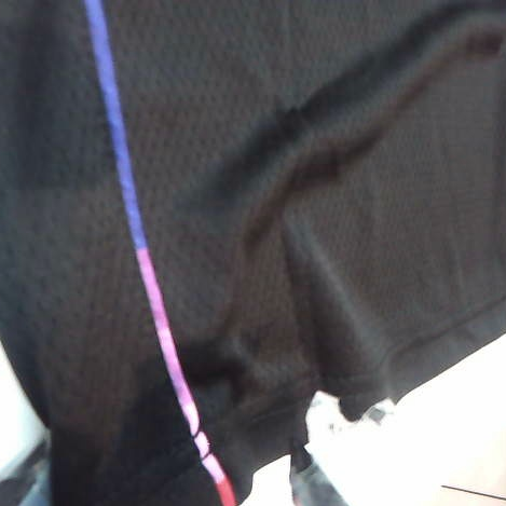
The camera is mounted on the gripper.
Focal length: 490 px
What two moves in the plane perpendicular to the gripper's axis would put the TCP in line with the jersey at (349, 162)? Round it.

Move the gripper 0.05m right and 0.03m up.

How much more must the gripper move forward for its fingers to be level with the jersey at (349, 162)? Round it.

Approximately 0.09m.

